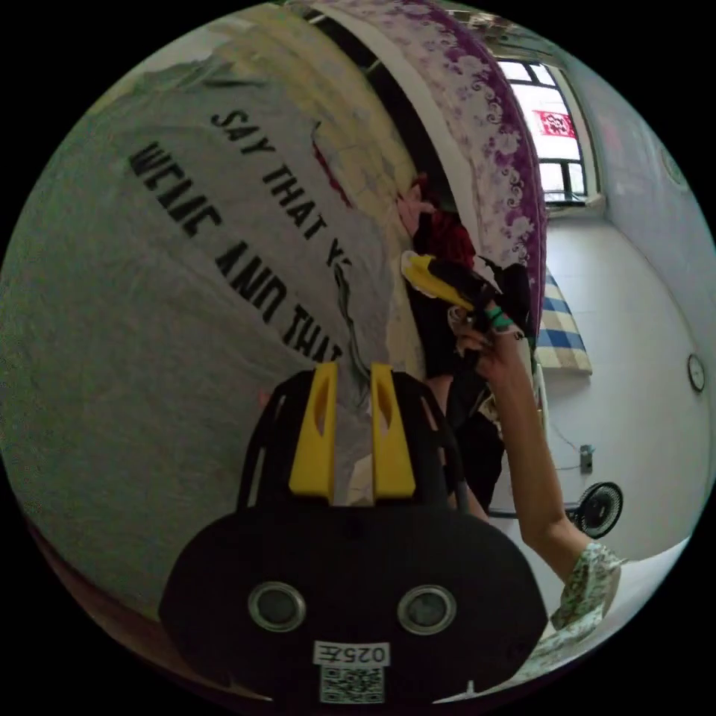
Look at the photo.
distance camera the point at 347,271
Roughly 28 cm.

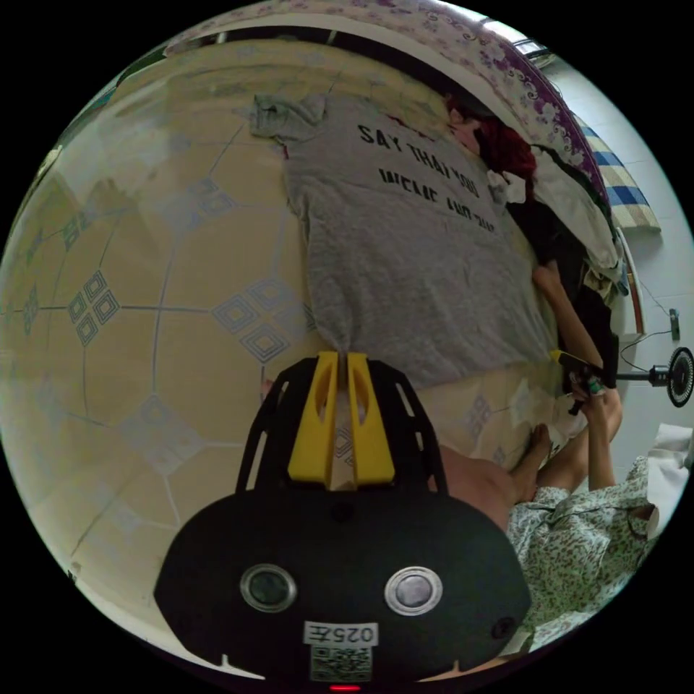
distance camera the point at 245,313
Roughly 15 cm.

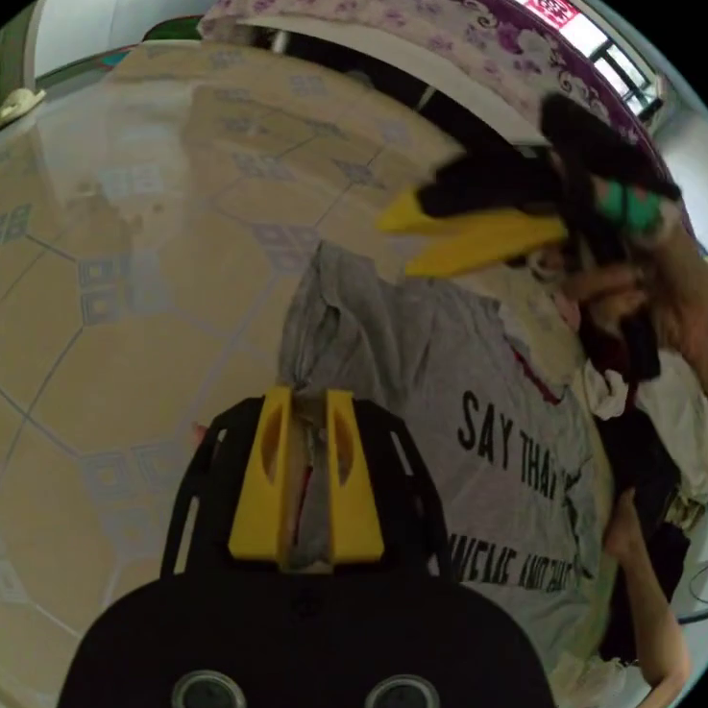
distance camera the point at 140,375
Roughly 14 cm.

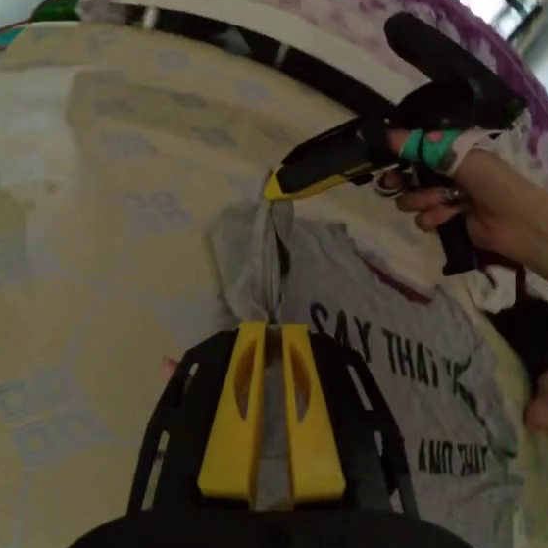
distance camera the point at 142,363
Roughly 21 cm.

